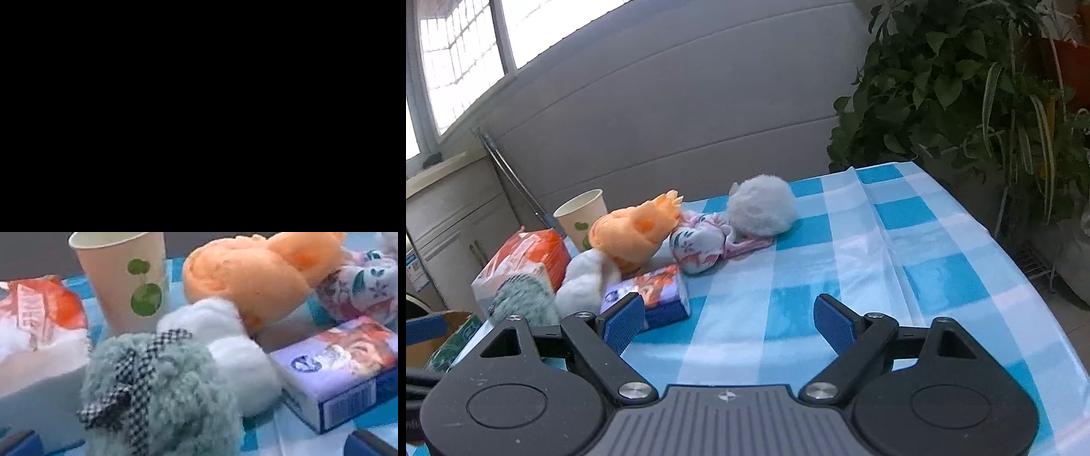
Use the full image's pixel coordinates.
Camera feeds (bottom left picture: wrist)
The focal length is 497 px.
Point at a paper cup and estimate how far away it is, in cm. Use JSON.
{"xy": [124, 267], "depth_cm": 33.2}
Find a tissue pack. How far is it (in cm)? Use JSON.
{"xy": [15, 354], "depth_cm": 24.3}
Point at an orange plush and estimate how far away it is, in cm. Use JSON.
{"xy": [252, 273], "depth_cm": 29.2}
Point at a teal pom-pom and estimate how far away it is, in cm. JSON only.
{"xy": [162, 425], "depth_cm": 18.0}
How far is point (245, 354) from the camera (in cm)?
25.2
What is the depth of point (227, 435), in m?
0.192
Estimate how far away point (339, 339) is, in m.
0.267
